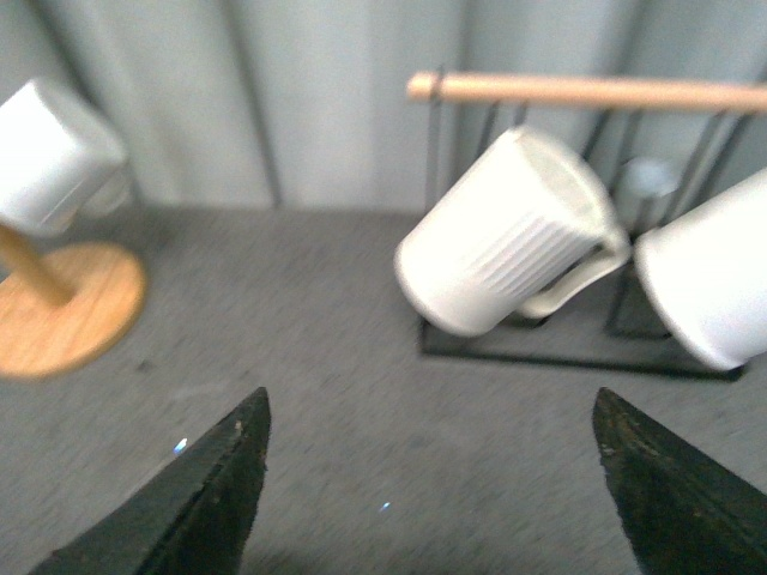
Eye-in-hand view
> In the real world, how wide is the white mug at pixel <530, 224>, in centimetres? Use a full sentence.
A gripper closing on the white mug at pixel <530, 224> needs an opening of about 12.0 cm.
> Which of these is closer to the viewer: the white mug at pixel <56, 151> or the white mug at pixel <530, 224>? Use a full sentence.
Of the white mug at pixel <56, 151> and the white mug at pixel <530, 224>, nearest the camera position is the white mug at pixel <530, 224>.
